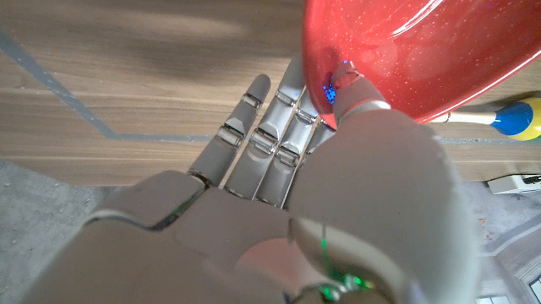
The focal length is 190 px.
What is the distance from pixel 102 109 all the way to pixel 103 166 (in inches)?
8.39

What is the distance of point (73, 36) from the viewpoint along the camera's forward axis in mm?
160

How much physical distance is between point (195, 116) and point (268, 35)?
0.148 m

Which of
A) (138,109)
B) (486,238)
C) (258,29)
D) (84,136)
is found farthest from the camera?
(486,238)

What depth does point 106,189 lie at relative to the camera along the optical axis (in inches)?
22.04

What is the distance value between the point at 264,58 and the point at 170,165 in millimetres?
320

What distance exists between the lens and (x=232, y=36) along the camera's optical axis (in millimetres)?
168

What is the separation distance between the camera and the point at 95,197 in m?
0.548

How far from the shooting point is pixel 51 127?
0.264 meters

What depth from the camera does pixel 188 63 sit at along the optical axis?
189 mm

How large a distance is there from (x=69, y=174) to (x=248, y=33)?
1.672 feet

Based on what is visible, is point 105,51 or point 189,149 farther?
point 189,149

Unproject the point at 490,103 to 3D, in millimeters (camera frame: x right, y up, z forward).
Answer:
(320, 75, 278)

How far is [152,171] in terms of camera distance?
1.387 feet

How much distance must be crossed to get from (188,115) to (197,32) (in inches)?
4.63

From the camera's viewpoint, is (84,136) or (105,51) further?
(84,136)

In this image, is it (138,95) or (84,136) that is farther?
(84,136)

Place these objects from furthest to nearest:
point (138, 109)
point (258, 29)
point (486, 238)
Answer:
point (486, 238) > point (138, 109) > point (258, 29)

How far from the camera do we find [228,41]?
0.171 meters

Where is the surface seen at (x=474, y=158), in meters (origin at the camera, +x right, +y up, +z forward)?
(0.505, 0.001, 0.473)

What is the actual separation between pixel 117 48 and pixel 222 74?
0.304 ft

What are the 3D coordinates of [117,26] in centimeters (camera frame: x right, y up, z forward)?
(-12.9, 10.1, 15.5)

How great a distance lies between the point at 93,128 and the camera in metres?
0.273
